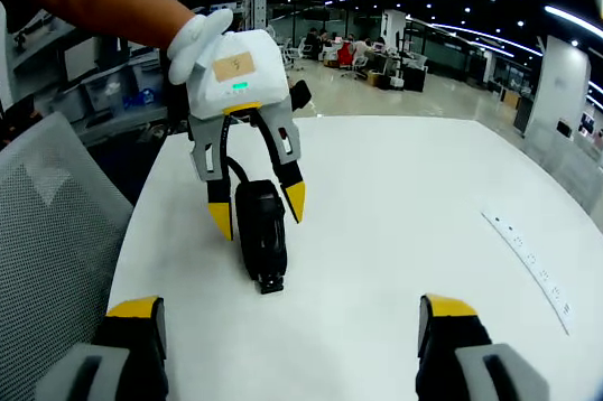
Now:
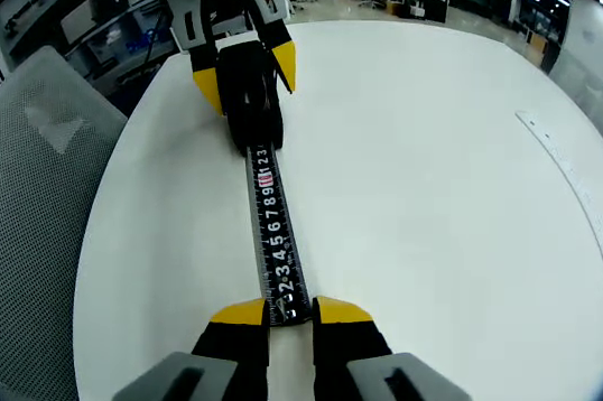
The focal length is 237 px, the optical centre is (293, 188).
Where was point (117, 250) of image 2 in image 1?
hidden
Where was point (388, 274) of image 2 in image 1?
[365, 374]
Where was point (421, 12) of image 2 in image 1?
[401, 83]
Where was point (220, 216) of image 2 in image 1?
[237, 332]
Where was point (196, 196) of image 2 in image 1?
[214, 312]
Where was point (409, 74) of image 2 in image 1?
[390, 189]
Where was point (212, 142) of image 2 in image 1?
[221, 262]
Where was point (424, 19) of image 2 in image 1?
[402, 90]
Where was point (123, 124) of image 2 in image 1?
[129, 215]
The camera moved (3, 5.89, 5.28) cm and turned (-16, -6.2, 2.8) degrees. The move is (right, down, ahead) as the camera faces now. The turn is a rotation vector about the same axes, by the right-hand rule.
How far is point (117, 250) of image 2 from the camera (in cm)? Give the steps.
In image 1: hidden, so can't triangulate
Depth ≈ 16.0 cm
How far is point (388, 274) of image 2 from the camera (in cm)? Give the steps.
In image 1: (365, 374)
Lens distortion: too large to triangulate
Depth ≈ 13.4 cm
